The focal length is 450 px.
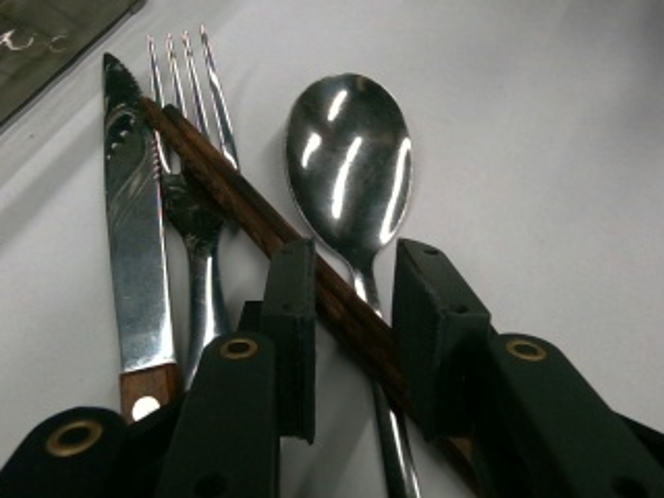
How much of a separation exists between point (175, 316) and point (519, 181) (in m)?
0.105

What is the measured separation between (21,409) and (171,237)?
53 millimetres

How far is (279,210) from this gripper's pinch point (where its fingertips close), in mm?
30

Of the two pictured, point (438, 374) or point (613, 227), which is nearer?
point (438, 374)

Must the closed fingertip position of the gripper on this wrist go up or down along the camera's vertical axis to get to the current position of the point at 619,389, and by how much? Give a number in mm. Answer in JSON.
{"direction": "down", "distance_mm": 28}

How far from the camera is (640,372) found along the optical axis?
114mm

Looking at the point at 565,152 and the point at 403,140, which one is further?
the point at 565,152

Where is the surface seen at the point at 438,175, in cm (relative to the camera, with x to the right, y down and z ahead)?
(3.2, -2.2, 13.5)

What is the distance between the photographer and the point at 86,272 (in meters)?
0.116

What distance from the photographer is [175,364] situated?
0.336 feet

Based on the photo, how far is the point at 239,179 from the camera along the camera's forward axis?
0.124 metres

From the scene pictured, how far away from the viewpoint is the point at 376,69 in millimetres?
152

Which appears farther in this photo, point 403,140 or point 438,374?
point 403,140

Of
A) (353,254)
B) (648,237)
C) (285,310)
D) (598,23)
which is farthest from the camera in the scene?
(598,23)

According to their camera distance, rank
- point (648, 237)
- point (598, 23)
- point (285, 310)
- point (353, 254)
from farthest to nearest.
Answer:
point (598, 23) → point (648, 237) → point (353, 254) → point (285, 310)

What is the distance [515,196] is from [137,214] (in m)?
0.108

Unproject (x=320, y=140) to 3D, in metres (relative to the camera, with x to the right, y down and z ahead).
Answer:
(-0.003, -0.026, 0.108)

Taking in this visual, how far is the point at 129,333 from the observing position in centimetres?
10.6

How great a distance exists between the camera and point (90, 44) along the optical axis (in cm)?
14.6

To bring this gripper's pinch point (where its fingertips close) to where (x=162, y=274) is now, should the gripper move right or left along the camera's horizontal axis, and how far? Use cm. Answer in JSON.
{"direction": "left", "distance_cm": 4.9}

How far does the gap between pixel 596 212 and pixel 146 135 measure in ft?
0.439

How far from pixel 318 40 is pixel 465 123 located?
0.194 feet

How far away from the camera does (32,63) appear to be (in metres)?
0.131

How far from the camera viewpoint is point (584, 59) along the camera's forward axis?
160 millimetres

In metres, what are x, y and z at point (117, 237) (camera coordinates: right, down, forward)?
(-0.058, -0.003, 0.118)

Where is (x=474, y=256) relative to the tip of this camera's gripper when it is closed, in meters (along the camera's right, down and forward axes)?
(0.033, -0.004, 0.012)

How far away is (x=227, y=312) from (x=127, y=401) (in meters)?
0.030
